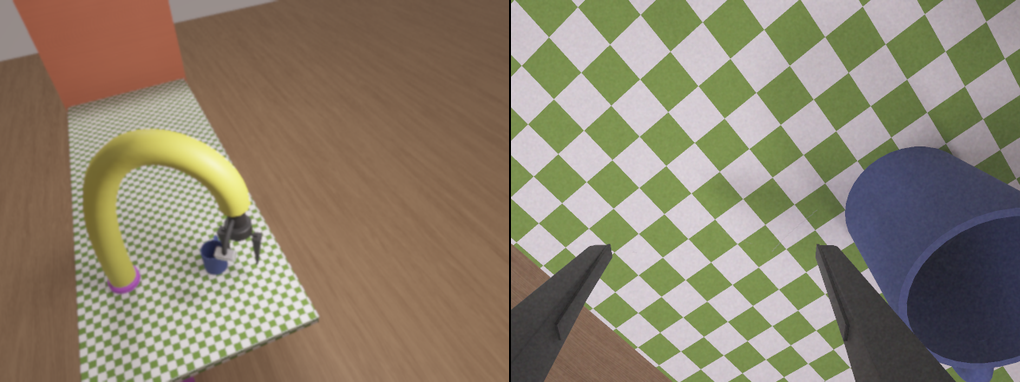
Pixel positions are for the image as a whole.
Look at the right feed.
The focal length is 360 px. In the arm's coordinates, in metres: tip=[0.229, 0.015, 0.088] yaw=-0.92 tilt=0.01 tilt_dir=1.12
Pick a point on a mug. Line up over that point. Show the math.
Mug: at (976, 273)
Going straight down, the gripper lands at: (725, 172)
Offset right in the picture ~ 0.125 m
Offset up in the picture ~ -0.042 m
Picture right, in the arm's axes = (cos(yaw), sin(yaw)) = (cos(-0.92), sin(-0.92)) = (0.606, -0.796)
Picture up, in the arm's axes = (-sin(yaw), cos(yaw)) = (0.796, 0.606)
Move = offset right * picture right + offset up * picture up = 0.125 * (0.606, -0.796) + (-0.042) * (0.796, 0.606) = (0.042, -0.125) m
Target = tip + move = (0.229, 0.015) + (0.042, -0.125) = (0.271, -0.110) m
Length of the move = sqrt(0.042**2 + (-0.125)**2) = 0.132 m
Already lined up (within 0.02 m)? 0.132 >= 0.02, so no
